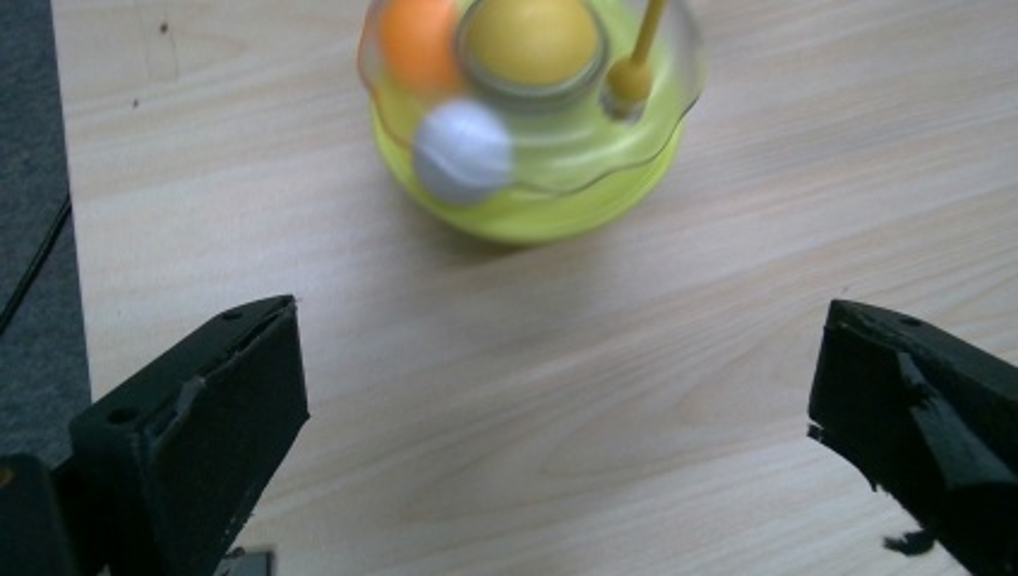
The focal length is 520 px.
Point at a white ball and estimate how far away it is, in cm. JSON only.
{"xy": [464, 147], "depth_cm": 11.9}
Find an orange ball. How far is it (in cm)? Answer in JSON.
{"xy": [416, 42], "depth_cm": 12.5}
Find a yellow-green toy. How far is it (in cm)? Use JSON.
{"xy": [529, 114], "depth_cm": 12.0}
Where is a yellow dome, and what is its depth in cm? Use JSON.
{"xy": [531, 42], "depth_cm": 12.2}
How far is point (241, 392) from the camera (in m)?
0.072
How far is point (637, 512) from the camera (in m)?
0.150
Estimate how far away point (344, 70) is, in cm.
18.6
